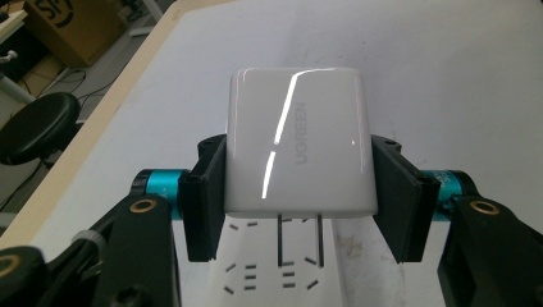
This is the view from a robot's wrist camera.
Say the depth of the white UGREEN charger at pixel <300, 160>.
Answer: The distance between the lens and the white UGREEN charger at pixel <300, 160> is 94 mm.
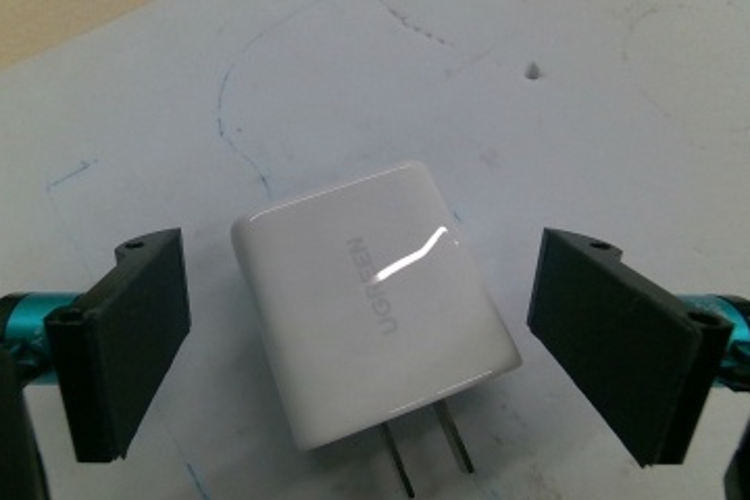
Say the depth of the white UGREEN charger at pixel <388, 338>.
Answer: The distance between the lens and the white UGREEN charger at pixel <388, 338> is 88 mm.
